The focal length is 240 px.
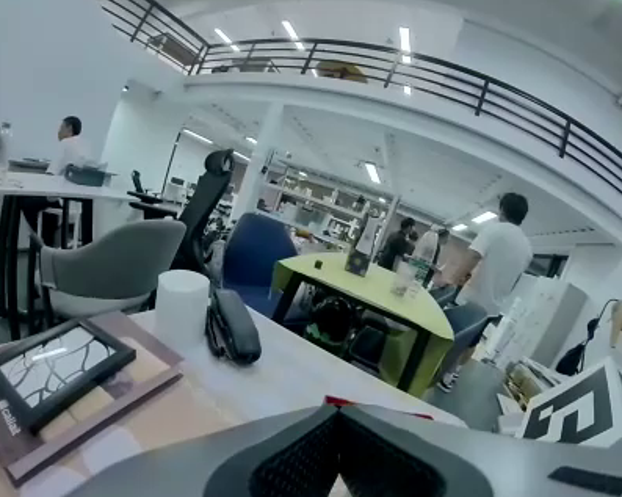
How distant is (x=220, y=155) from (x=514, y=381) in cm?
333.9

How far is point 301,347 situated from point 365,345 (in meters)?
0.70

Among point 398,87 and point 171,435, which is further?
point 398,87

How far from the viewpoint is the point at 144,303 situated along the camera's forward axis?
0.69 metres

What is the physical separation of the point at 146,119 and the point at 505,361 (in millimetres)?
7696

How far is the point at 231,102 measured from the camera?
3.82m

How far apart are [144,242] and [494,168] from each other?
3.50 metres

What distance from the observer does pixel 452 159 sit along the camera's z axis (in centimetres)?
299.3

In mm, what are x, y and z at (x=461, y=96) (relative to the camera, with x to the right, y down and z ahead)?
(1936, -2144, 2627)

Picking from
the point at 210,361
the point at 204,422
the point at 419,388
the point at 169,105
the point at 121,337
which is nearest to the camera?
the point at 204,422

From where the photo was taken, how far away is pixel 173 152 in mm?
4560

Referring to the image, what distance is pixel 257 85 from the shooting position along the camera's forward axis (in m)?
3.41

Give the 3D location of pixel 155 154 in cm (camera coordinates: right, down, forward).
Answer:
(-310.7, -196.8, 433.9)

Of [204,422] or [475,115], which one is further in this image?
[475,115]

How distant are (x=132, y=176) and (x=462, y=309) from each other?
539.3cm

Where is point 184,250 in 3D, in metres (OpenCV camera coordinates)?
(-0.741, -0.008, 1.321)

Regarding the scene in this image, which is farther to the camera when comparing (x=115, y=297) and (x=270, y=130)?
(x=270, y=130)

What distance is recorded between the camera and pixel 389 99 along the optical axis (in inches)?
106.55

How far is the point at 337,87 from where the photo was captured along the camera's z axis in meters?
2.93

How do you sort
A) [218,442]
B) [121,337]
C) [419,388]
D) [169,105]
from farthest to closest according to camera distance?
[169,105] → [419,388] → [121,337] → [218,442]

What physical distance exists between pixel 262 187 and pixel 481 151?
3.00 metres

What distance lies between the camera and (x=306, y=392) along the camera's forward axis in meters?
0.32

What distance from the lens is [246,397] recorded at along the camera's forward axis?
0.902ft
